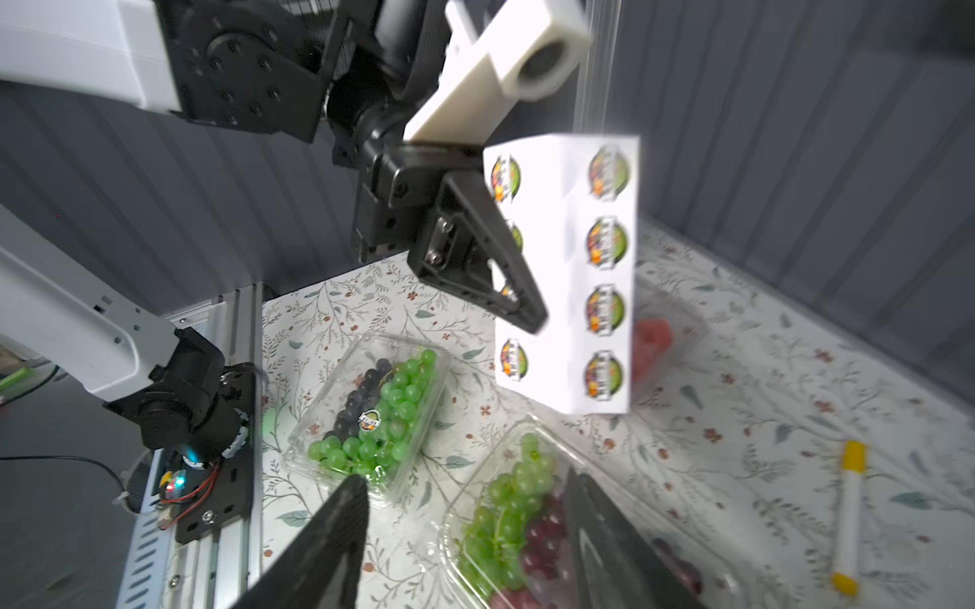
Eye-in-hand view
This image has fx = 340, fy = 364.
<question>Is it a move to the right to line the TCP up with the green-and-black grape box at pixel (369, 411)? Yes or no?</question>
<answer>No</answer>
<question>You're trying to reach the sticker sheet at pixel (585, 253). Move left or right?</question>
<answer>Right</answer>
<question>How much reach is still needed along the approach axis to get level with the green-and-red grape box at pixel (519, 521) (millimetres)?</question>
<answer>121 mm</answer>
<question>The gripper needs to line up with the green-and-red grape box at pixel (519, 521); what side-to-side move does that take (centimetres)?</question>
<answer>3.9 cm to the right</answer>
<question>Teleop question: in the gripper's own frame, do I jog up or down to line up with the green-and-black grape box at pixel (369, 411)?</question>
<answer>Down</answer>
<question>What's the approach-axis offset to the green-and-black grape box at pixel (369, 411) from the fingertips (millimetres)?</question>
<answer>223 mm</answer>
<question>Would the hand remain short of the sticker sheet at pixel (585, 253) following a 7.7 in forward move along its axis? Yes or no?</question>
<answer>No</answer>
